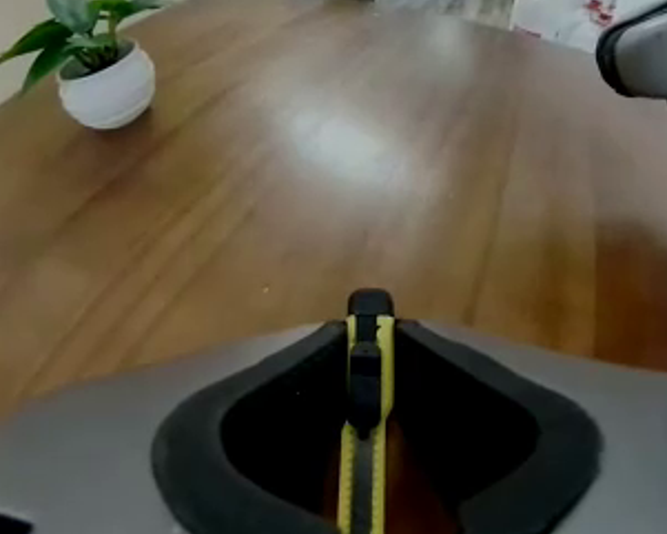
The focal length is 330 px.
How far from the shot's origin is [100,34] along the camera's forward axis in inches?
5.75

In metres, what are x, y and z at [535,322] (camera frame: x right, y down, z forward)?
(0.076, 0.025, 0.120)

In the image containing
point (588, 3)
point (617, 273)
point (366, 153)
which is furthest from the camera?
point (588, 3)

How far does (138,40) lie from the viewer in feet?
0.86

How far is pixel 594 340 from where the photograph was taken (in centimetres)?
11.4

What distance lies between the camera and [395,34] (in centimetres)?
23.8

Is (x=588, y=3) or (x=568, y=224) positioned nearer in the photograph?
(x=568, y=224)

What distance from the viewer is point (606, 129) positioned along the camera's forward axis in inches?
6.58

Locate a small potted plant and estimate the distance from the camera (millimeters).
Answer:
(103, 72), 150 millimeters

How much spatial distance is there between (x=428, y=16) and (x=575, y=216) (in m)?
0.26

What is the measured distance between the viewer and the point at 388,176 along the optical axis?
0.16 metres

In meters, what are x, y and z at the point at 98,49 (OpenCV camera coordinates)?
(-0.146, -0.117, 0.151)

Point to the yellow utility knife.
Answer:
[364,479]

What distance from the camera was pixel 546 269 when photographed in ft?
0.42

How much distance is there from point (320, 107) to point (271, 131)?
0.117ft

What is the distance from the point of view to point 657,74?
6.5 centimetres

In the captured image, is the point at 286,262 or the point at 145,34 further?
the point at 145,34

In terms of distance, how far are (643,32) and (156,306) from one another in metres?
0.20

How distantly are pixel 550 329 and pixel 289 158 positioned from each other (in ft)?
0.48
